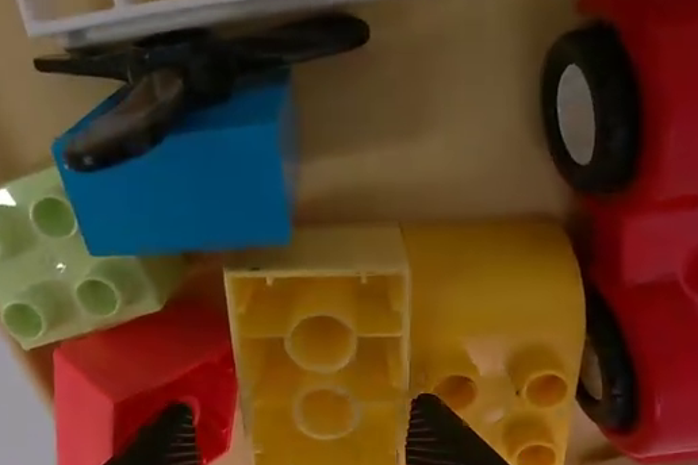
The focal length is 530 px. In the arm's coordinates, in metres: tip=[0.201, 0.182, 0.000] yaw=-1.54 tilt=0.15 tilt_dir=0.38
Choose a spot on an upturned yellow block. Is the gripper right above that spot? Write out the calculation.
Upturned yellow block: at (323, 379)
Spot straight below the gripper: (305, 402)
Offset right in the picture: about 0.004 m
Offset up in the picture: about 0.005 m
Picture right, in the arm's axes = (cos(yaw), sin(yaw)) = (cos(-1.54), sin(-1.54)) = (0.031, -1.000)
Picture up, in the arm's axes = (-sin(yaw), cos(yaw)) = (1.000, 0.031)
Move = offset right * picture right + offset up * picture up = 0.004 * (0.031, -1.000) + 0.005 * (1.000, 0.031) = (0.005, -0.004) m
Target = tip + move = (0.201, 0.182) + (0.005, -0.004) = (0.206, 0.178) m
Length of the move = sqrt(0.005^2 + (-0.004)^2) = 0.006 m
Lined up (within 0.02 m)? 0.006 < 0.02, so yes
